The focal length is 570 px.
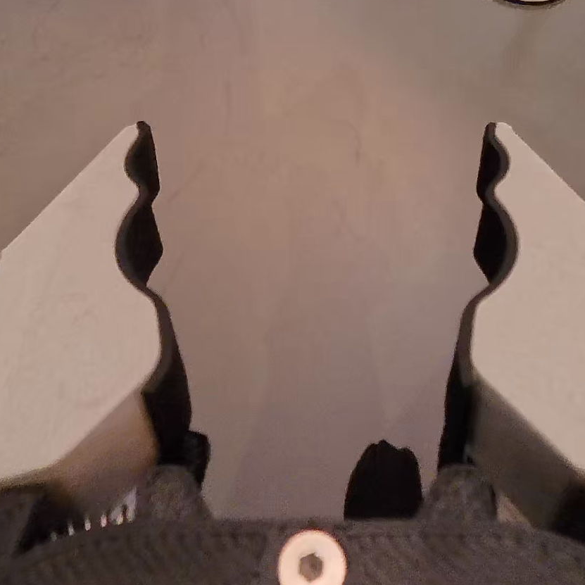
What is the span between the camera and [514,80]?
0.905ft

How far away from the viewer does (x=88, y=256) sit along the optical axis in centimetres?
9.1

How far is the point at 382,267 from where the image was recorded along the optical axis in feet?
0.792

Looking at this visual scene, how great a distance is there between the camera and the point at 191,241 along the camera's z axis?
25.3 cm

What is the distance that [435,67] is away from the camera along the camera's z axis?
284 millimetres

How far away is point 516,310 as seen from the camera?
8.1 cm

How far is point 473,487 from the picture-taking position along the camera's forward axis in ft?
0.208
